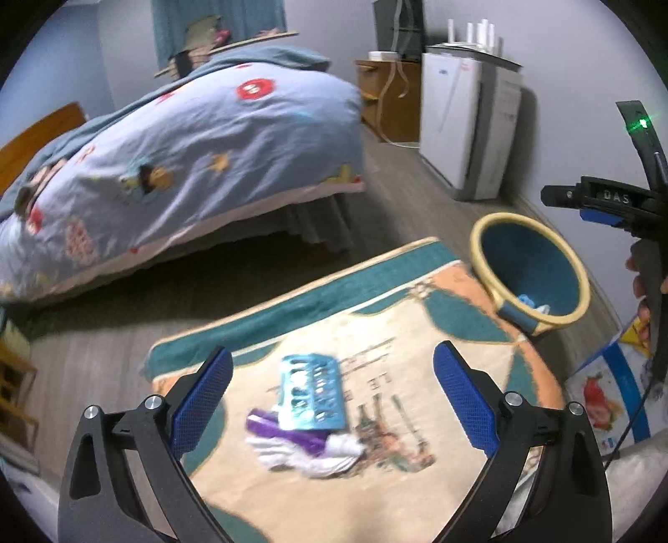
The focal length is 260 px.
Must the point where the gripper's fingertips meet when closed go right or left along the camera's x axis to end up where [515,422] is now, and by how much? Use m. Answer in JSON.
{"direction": "right", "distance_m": 0.054}

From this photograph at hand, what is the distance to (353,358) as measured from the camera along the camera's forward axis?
307mm

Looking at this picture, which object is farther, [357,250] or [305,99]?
[357,250]

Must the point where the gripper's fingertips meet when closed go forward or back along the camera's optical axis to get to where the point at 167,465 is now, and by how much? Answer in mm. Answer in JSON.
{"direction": "back", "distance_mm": 90}

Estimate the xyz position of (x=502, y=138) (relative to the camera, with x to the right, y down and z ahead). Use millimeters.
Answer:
(617, -505, 690)

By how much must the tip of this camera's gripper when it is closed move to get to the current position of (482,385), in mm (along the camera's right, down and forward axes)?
(53, 4, -57)

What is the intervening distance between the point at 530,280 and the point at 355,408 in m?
0.490

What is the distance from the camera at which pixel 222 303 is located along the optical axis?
66.3 centimetres

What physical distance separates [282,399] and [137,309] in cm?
72.0

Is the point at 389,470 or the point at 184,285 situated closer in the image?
the point at 389,470

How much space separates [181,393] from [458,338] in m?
0.323

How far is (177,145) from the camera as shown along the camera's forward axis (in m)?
0.403

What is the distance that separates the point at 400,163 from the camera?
3.682ft

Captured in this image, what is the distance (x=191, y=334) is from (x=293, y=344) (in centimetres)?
15.7

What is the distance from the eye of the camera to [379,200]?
92.2 centimetres

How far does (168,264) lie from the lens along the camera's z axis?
0.786 meters

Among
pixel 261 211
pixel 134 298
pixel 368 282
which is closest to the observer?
pixel 368 282

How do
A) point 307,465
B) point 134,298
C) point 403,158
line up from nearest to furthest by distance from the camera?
point 307,465 → point 134,298 → point 403,158

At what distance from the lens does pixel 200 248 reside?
58.5 cm

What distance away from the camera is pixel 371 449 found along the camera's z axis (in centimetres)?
23.3

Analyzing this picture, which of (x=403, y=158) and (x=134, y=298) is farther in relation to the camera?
(x=403, y=158)

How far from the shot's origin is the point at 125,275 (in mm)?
601

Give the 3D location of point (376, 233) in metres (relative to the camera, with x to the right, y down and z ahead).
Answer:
(0.132, -0.134, 0.797)

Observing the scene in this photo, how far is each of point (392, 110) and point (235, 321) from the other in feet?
4.370

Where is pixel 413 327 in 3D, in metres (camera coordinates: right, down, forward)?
(0.104, 0.068, 0.326)

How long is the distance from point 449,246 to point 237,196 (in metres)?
0.621

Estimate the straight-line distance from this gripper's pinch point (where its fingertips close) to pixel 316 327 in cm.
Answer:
21.2
